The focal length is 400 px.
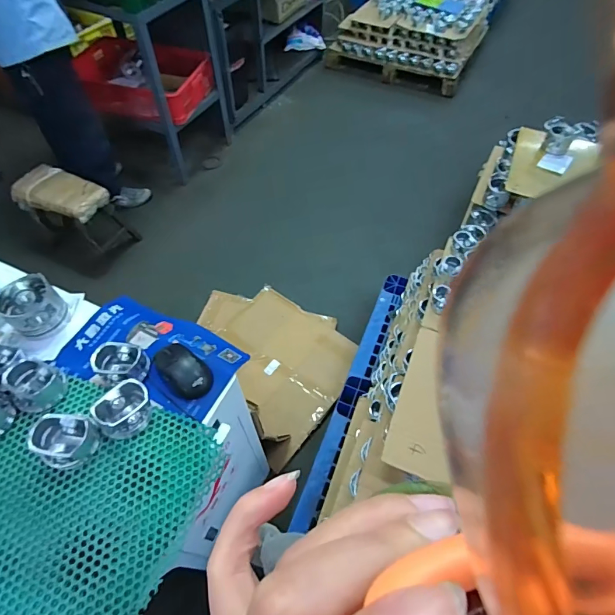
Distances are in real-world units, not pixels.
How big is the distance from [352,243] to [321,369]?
0.822m

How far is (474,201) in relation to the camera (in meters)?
1.621

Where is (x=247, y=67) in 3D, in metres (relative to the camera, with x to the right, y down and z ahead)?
(-0.315, -1.251, 2.065)

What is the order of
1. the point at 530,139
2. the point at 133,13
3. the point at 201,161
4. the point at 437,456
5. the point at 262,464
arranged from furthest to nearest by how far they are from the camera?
1. the point at 201,161
2. the point at 530,139
3. the point at 133,13
4. the point at 262,464
5. the point at 437,456

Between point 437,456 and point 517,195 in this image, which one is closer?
point 437,456

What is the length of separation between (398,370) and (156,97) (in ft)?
4.563

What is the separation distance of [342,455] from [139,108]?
62.47 inches

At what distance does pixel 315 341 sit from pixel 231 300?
0.379 metres

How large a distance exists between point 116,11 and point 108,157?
21.56 inches

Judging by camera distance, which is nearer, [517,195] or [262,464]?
[262,464]

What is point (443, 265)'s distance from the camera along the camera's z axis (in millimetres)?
1160

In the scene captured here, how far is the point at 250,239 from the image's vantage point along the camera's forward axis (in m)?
1.981

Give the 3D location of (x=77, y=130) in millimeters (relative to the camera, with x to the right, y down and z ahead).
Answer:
(-834, -641, 1439)

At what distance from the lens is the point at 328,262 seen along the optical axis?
199.5 cm

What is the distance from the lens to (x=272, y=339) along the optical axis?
145.6cm

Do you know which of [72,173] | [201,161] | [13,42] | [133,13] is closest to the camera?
[13,42]

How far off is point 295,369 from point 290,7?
203.3 centimetres

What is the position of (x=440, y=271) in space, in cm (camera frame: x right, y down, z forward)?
(38.8, -10.6, 115.4)

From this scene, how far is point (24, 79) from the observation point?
1283 millimetres

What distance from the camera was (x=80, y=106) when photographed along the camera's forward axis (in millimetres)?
1419

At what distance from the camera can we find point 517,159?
1.662 meters

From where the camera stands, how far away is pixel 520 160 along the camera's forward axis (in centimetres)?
165.8

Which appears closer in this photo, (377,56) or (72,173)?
(72,173)
